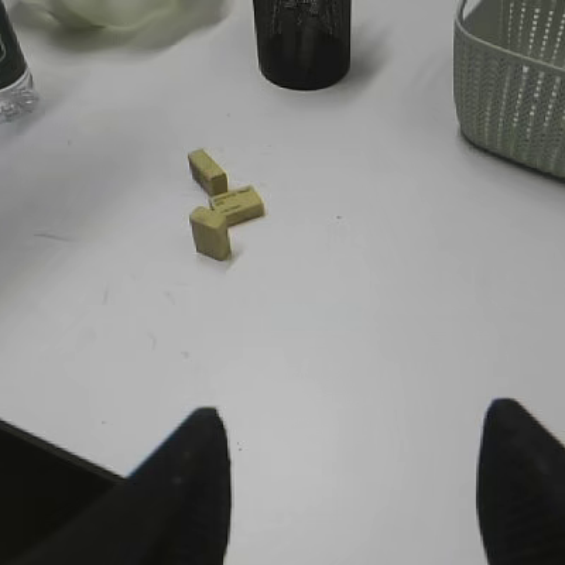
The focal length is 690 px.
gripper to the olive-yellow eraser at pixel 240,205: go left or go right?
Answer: left
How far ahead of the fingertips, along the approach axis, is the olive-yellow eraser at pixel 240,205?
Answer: 35.7 centimeters
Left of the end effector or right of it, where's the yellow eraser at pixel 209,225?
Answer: left
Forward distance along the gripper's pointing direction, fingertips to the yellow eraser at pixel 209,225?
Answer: 31.6 centimeters
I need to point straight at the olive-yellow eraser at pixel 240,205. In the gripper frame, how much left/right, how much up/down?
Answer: left: 7.2 centimeters, then down: 5.4 centimeters
